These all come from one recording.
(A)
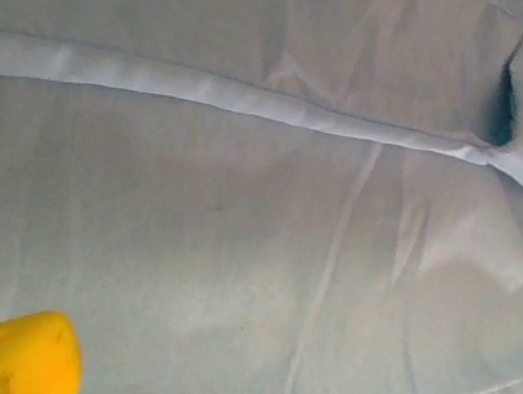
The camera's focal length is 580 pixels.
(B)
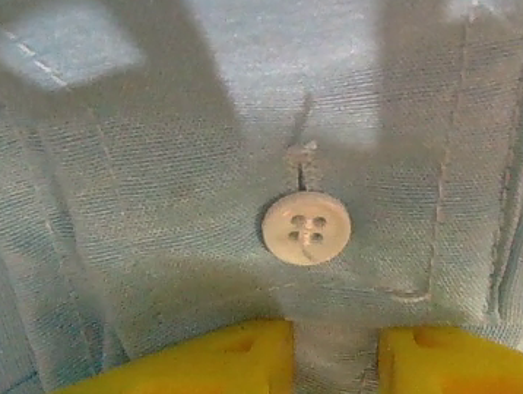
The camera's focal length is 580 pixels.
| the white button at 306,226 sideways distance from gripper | left: 0.4 centimetres |
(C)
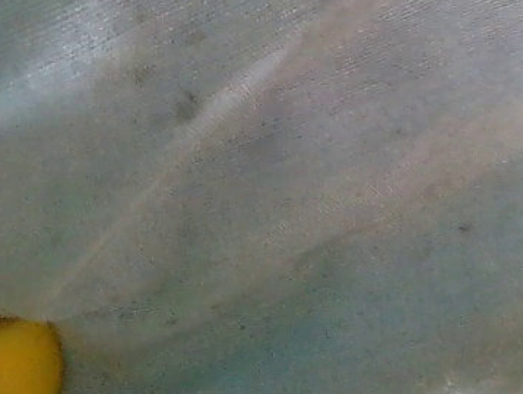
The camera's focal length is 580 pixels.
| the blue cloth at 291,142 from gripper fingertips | 3.3 centimetres |
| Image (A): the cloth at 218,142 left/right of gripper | left |
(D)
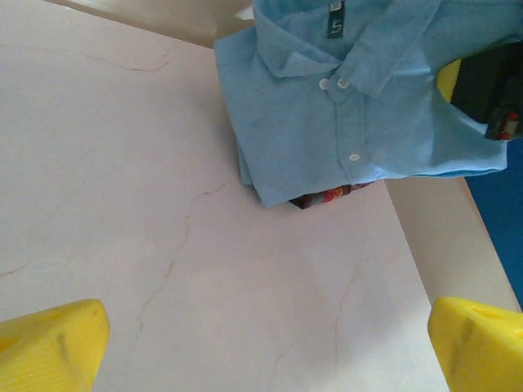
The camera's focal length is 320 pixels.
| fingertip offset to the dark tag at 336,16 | right: 6.9 centimetres, then up: 9.5 centimetres, then forward: 29.1 centimetres |
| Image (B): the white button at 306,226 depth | 8.0 centimetres |
